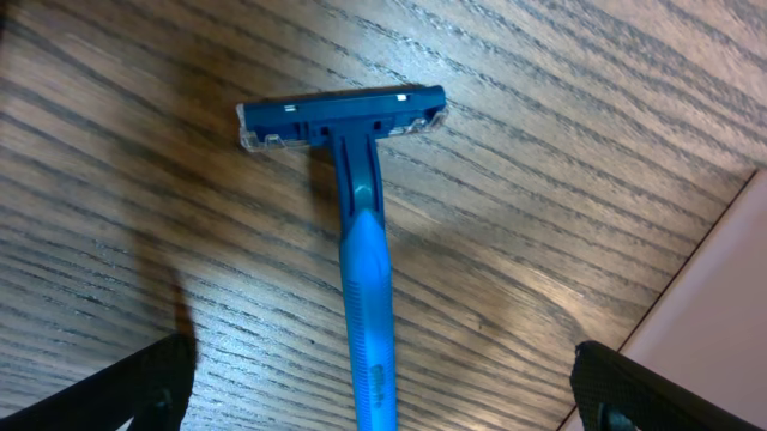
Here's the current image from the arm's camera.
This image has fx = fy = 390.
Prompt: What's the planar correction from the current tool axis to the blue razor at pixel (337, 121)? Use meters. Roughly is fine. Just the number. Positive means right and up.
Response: [-0.01, 0.06]

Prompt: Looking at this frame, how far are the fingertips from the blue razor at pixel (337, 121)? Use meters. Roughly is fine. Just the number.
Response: 0.06

